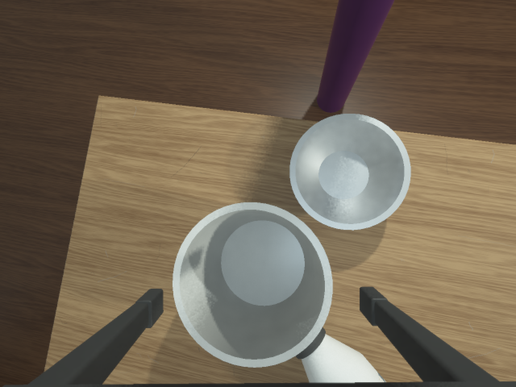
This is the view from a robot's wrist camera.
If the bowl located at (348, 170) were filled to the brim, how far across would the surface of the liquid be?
8.2 cm

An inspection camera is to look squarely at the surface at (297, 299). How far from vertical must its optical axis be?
78°

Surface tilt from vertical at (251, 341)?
3°

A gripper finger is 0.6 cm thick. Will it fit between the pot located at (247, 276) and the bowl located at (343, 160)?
yes

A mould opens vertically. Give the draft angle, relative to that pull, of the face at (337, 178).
90°

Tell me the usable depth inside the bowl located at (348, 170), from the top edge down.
2.2 cm

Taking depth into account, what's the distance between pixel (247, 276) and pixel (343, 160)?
13.2 cm

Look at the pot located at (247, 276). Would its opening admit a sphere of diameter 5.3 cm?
yes

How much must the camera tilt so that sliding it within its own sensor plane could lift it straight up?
82°

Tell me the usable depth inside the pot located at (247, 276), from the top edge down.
7.3 cm

